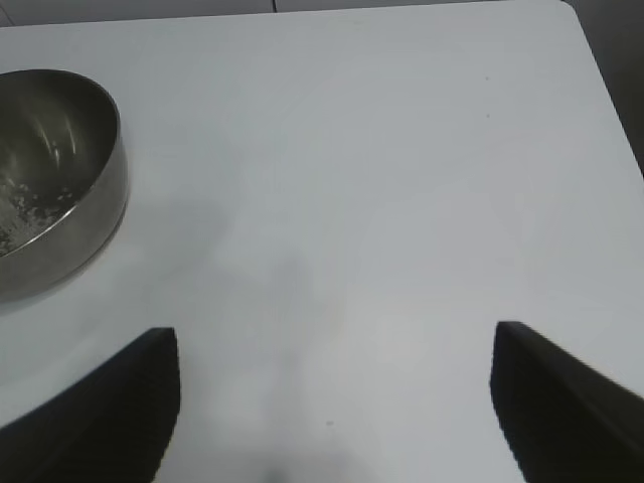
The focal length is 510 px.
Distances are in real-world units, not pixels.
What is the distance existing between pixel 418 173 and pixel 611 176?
0.16 metres

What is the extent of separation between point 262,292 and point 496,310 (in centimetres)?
17.0

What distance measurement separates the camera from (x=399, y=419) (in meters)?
0.32

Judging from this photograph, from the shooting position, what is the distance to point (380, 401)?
33.0 cm

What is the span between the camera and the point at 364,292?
0.38 metres

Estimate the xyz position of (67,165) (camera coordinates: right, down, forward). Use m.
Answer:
(-0.230, -0.058, 0.465)

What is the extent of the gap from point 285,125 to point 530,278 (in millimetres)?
266

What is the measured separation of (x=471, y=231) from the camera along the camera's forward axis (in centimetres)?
41.5

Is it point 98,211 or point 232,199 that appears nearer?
point 98,211

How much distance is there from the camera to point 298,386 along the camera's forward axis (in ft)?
1.11

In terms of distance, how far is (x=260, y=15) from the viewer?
0.63 metres

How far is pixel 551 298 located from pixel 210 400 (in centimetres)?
24.8

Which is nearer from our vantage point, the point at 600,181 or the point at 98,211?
the point at 98,211

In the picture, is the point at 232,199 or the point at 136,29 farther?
the point at 136,29

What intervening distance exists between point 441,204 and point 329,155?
0.11 meters

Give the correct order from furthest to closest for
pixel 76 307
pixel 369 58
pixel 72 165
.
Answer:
pixel 369 58
pixel 72 165
pixel 76 307

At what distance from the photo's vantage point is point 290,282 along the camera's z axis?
1.280ft

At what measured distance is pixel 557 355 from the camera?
0.327 feet

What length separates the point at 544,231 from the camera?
16.24 inches

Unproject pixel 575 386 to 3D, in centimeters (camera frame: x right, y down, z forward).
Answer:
(4.2, 2.7, 8.8)

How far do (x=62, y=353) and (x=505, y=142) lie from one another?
1.322 feet

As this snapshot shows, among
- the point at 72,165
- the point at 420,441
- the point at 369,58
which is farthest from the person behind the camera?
the point at 369,58

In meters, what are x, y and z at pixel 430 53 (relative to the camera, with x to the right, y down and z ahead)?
(0.116, -0.195, 0.572)
